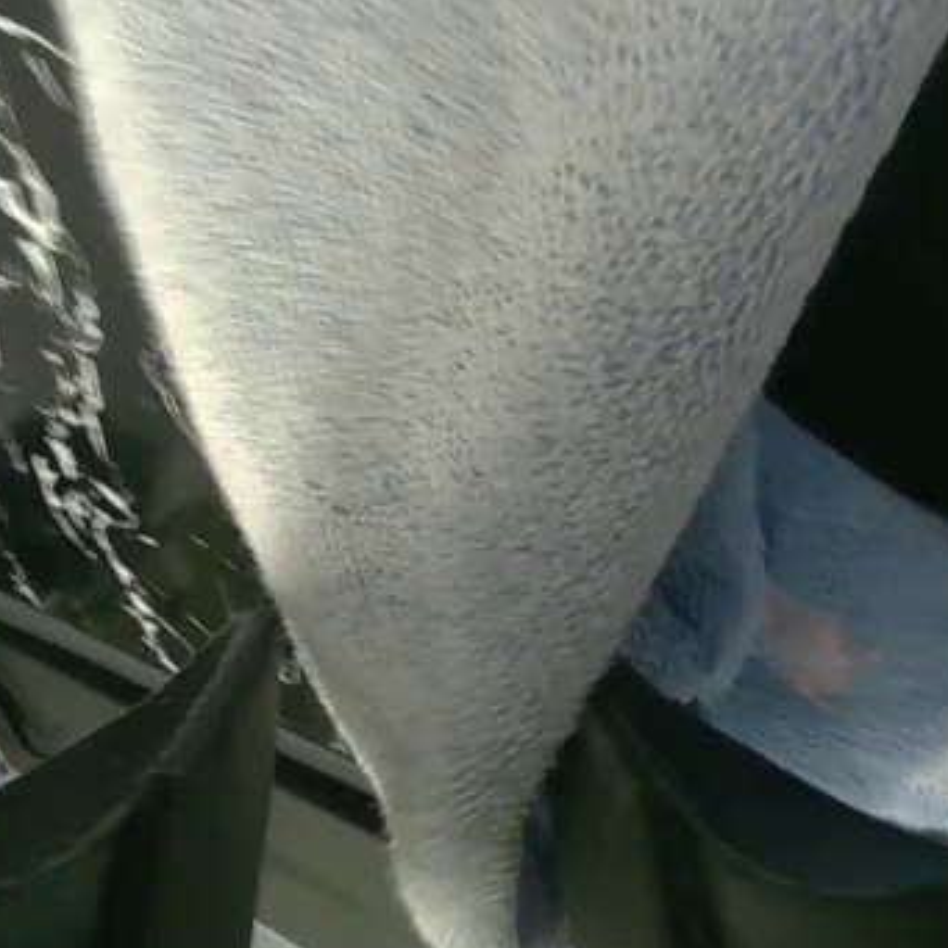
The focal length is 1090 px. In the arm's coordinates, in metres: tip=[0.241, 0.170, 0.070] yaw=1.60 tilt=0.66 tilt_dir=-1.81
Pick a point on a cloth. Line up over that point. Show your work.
Cloth: at (493, 120)
Where the gripper would land: (406, 637)
Error right in the image ≈ 0.005 m
Error up in the image ≈ 0.070 m
Image right, in the arm's axes = (cos(yaw), sin(yaw)) = (cos(1.60), sin(1.60)) = (-0.029, 1.000)
Image up, in the arm's axes = (-sin(yaw), cos(yaw)) = (-1.000, -0.029)
Move = error right × image right + error up × image up = 0.005 × (-0.029, 1.000) + 0.070 × (-1.000, -0.029) = (-0.070, 0.003) m
Target = tip + move = (0.241, 0.170) + (-0.070, 0.003) = (0.171, 0.173) m
Distance to move = √((-0.070)² + 0.003²) = 0.070 m
Already lined up (within 0.02 m)? 0.070 ≥ 0.02, so no
